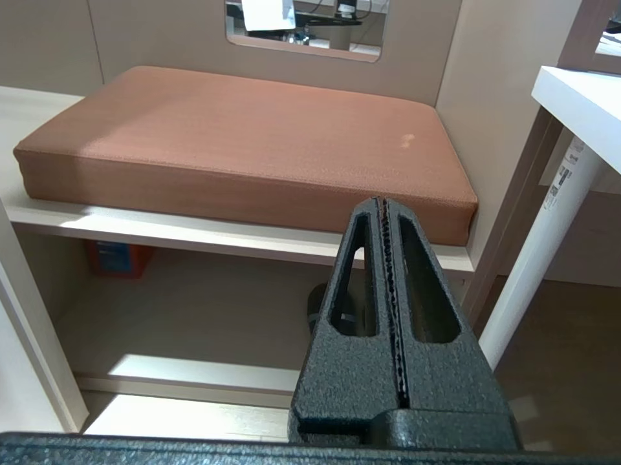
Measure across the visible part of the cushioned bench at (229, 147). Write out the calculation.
Real span ~ 65.2 cm
Edges: (41, 126), (466, 175)
Apparent span = sqrt((466 - 41)**2 + (175 - 126)**2) = 428 px
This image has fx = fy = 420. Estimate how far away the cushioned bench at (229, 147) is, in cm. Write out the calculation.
Depth = focal length * real span / apparent span = 420 * 65.2 / 428 = 64.0 cm
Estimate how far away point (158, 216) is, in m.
0.622
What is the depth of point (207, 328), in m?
0.889
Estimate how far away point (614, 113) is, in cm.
32.7
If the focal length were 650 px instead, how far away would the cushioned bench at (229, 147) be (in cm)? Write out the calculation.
Depth = focal length * real span / apparent span = 650 * 65.2 / 428 = 99.0 cm
